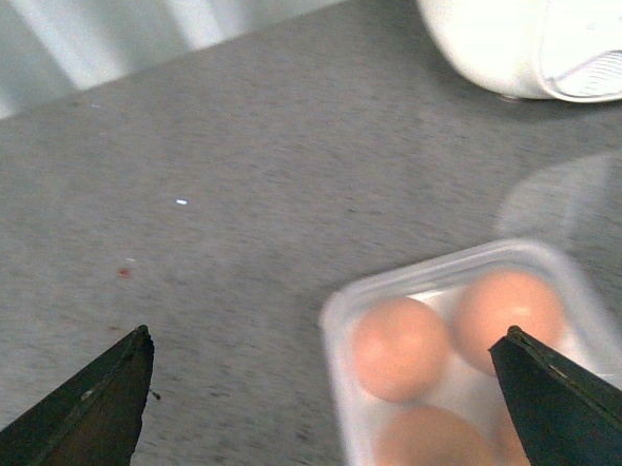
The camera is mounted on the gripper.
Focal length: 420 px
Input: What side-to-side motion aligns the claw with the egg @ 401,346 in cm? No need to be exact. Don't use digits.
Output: four centimetres right
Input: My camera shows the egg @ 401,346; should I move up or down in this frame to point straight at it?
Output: down
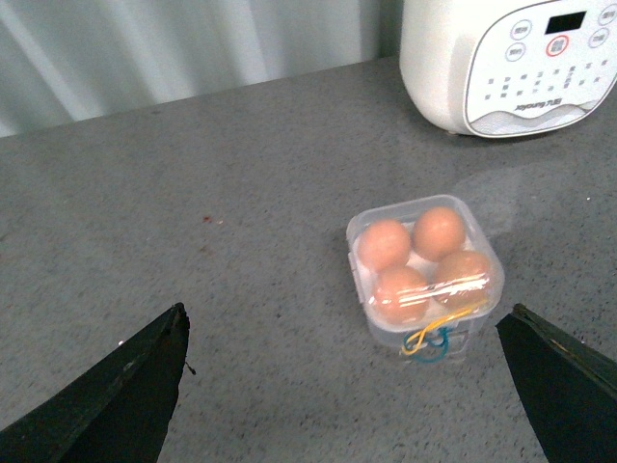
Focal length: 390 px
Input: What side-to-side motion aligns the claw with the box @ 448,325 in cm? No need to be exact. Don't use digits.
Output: nine centimetres right
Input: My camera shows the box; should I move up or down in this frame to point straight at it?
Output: down
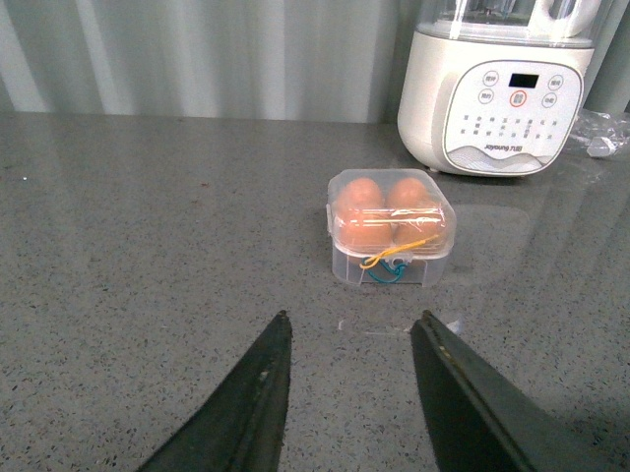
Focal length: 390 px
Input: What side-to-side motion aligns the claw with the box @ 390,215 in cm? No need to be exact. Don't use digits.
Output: five centimetres right
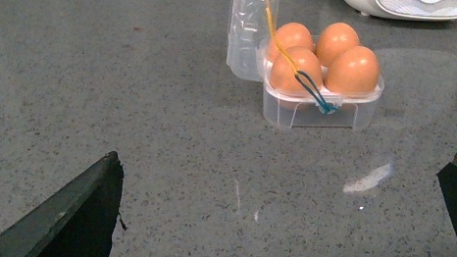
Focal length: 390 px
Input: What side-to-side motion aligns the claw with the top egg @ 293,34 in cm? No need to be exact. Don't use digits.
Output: three centimetres right
